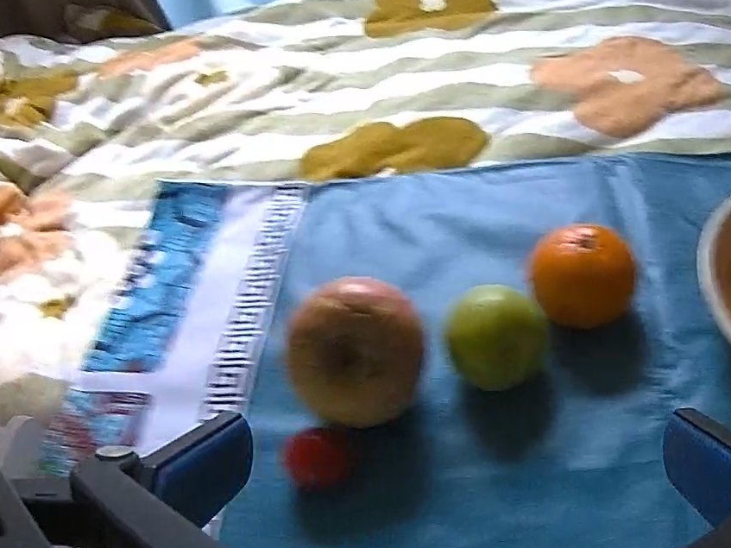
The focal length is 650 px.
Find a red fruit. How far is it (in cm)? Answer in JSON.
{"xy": [317, 457], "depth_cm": 29.2}
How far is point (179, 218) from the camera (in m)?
0.473
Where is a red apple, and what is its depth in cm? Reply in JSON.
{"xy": [355, 341], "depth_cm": 29.3}
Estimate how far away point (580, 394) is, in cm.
32.6
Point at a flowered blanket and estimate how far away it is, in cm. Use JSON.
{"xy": [19, 166], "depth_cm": 93.2}
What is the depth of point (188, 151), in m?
0.952
